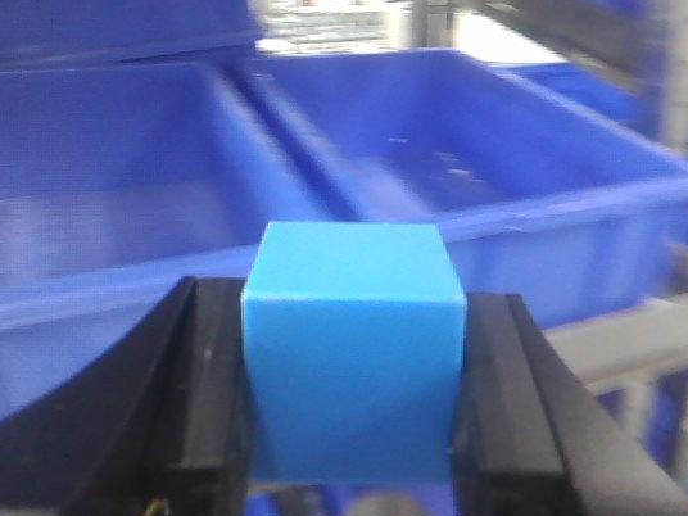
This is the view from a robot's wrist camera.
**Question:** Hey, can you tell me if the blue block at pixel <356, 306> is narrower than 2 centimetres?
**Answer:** no

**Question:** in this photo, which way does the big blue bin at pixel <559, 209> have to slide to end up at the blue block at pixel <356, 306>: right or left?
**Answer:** left

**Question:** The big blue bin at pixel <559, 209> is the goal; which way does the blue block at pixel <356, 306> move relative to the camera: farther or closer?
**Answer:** farther

